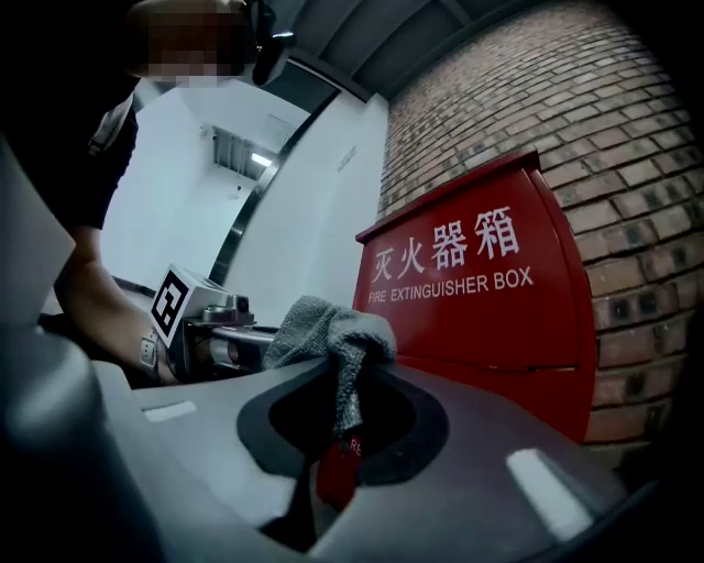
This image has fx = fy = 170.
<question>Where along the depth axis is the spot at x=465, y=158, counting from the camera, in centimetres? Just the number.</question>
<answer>41.0</answer>
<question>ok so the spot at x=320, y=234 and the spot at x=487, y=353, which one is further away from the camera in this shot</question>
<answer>spot at x=320, y=234</answer>
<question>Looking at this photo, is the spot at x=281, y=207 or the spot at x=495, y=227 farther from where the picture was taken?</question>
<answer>spot at x=281, y=207</answer>
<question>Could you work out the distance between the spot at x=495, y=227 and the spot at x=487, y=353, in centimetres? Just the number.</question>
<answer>13.5</answer>
